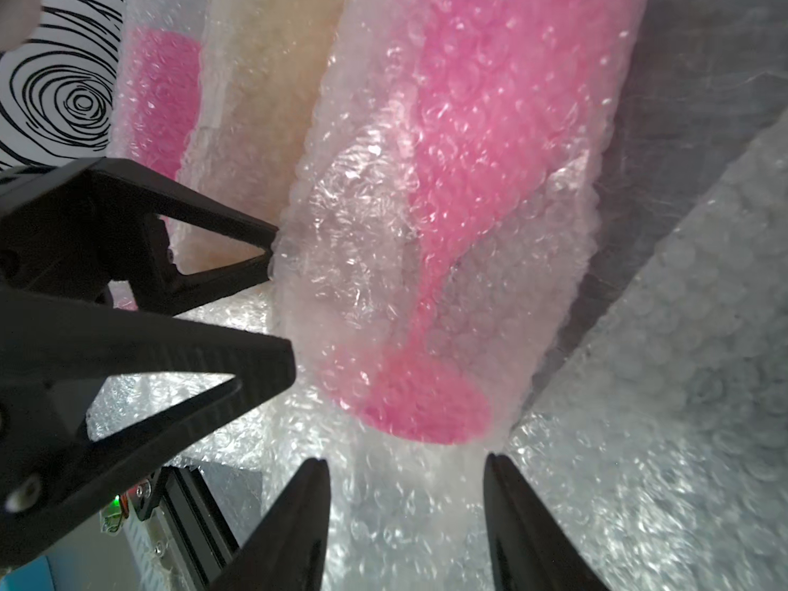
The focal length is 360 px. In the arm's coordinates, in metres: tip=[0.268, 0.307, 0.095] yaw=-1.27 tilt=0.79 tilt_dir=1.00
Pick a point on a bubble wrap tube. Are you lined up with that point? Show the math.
Bubble wrap tube: pixel (719, 447)
Going straight down, the gripper lands at: (502, 411)
Offset right in the image ~ 0.074 m
Offset up in the image ~ -0.003 m
Image right, in the arm's axes = (cos(yaw), sin(yaw)) = (cos(-1.27), sin(-1.27)) = (0.296, -0.955)
Image up, in the arm's axes = (-sin(yaw), cos(yaw)) = (0.955, 0.296)
Move = offset right * image right + offset up * image up = 0.074 * (0.296, -0.955) + (-0.003) * (0.955, 0.296) = (0.019, -0.072) m
New position = tip + move = (0.268, 0.307) + (0.019, -0.072) = (0.287, 0.235) m
Length of the move = sqrt(0.019**2 + (-0.072)**2) = 0.074 m
Lined up (within 0.02 m)? 0.074 >= 0.02, so no
